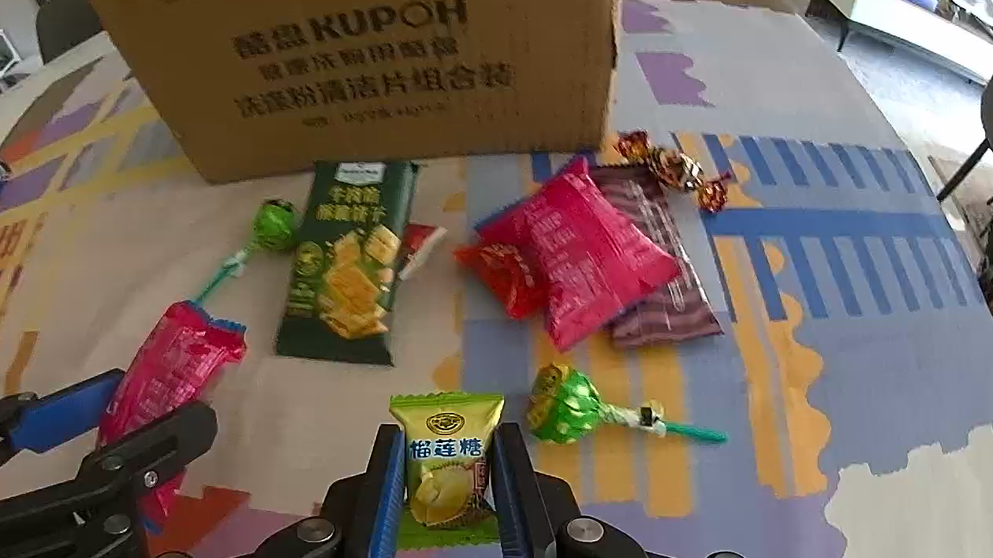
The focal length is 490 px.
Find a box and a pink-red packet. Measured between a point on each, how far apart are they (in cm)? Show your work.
Box: pixel (408, 1), depth ≈ 16.0 cm
Pink-red packet: pixel (596, 260), depth ≈ 16.8 cm
Difference across the image ≈ 12.2 cm
Depth difference = 16.8 - 16.0 = 0.8 cm
Total distance = √(difference across the image² + depth difference²) = √(12.2² + 0.8²) = 12.2 cm
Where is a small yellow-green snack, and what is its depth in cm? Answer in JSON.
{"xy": [447, 427], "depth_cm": 11.0}
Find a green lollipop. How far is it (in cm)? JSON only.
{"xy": [565, 406], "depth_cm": 14.8}
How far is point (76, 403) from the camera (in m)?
0.135
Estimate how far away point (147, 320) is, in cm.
22.2
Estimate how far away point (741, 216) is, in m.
0.200
